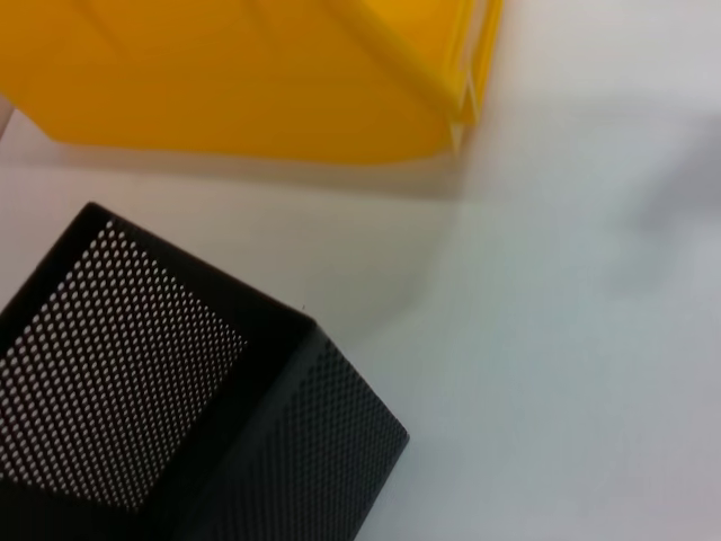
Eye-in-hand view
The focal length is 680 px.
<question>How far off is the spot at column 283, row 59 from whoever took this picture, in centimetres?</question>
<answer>About 22.6 cm</answer>
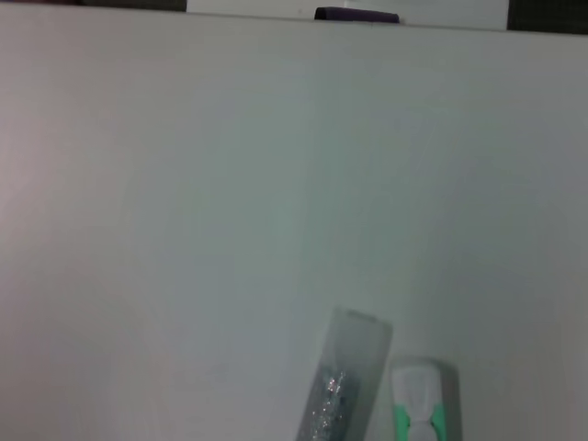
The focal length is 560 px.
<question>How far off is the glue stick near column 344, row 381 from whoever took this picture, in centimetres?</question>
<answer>About 18.6 cm</answer>
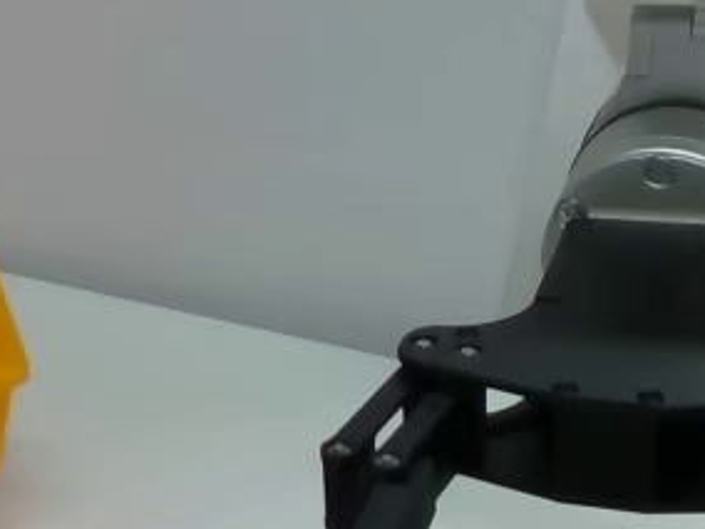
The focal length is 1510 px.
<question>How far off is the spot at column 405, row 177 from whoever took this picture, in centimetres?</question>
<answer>About 84.9 cm</answer>
